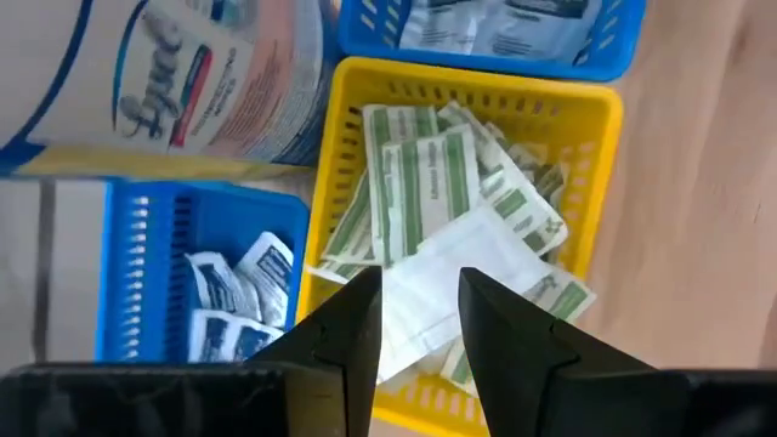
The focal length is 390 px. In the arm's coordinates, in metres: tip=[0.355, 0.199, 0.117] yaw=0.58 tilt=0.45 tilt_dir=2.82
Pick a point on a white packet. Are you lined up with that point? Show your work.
White packet: at (425, 279)
Going straight down, the gripper lands at: (452, 270)
Gap right in the picture: about -0.011 m
Gap up in the picture: about -0.004 m
Picture right, in the arm's axes = (cos(yaw), sin(yaw)) = (cos(0.58), sin(0.58)) = (0.836, 0.548)
Picture up, in the arm's axes = (-sin(yaw), cos(yaw)) = (-0.548, 0.836)
Move = gap right * picture right + gap up * picture up = -0.011 * (0.836, 0.548) + (-0.004) * (-0.548, 0.836) = (-0.007, -0.009) m
Target = tip + move = (0.355, 0.199) + (-0.007, -0.009) = (0.348, 0.190) m
Length of the move = sqrt((-0.007)^2 + (-0.009)^2) = 0.011 m
Lined up (within 0.02 m)? 0.011 < 0.02, so yes
